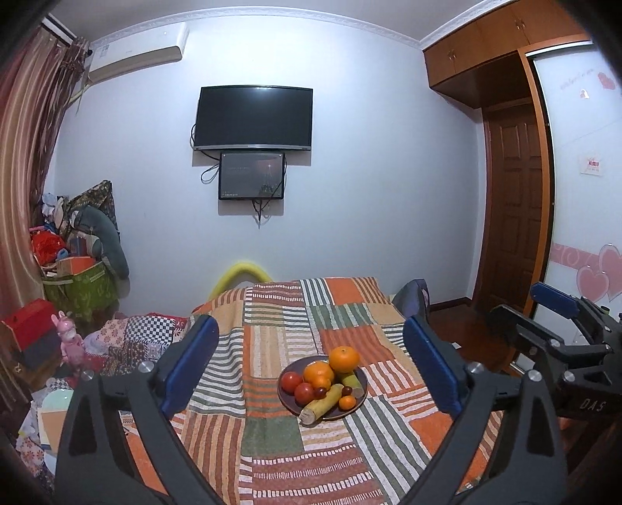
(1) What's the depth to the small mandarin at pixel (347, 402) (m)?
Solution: It's roughly 0.387 meters from the lens.
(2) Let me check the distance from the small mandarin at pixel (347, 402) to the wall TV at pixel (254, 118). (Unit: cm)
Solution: Roughly 146.1 centimeters.
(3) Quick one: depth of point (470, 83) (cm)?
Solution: About 123.7 centimeters from the camera.
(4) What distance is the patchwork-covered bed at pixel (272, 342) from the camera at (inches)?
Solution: The patchwork-covered bed at pixel (272, 342) sits about 24.0 inches away.
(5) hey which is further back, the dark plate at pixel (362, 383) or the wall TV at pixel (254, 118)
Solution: The wall TV sits farther back.
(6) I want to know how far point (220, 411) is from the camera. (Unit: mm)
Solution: It's roughly 371 millimeters from the lens.
